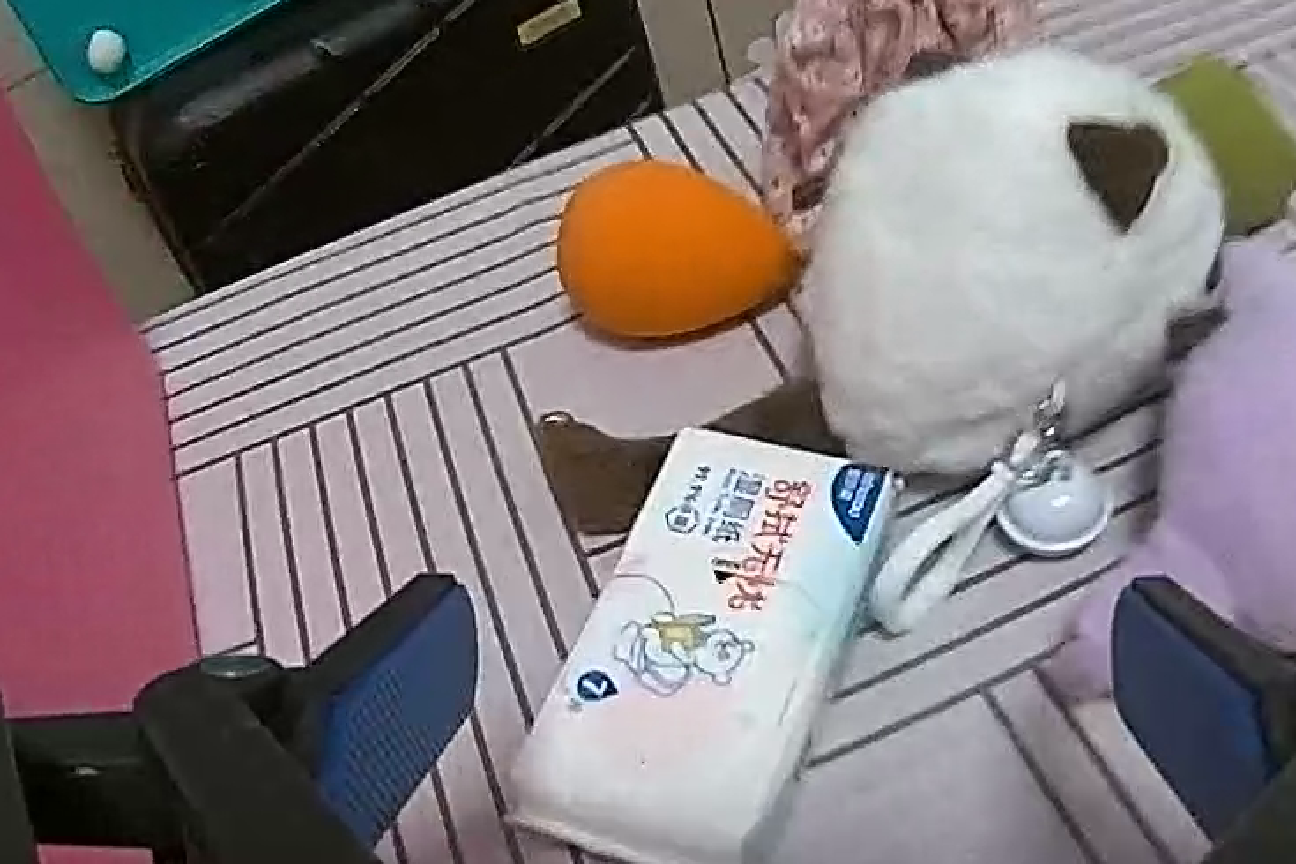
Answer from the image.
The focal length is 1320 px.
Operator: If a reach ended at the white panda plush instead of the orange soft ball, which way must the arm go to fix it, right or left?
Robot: left
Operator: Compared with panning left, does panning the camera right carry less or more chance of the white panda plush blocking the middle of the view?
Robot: more
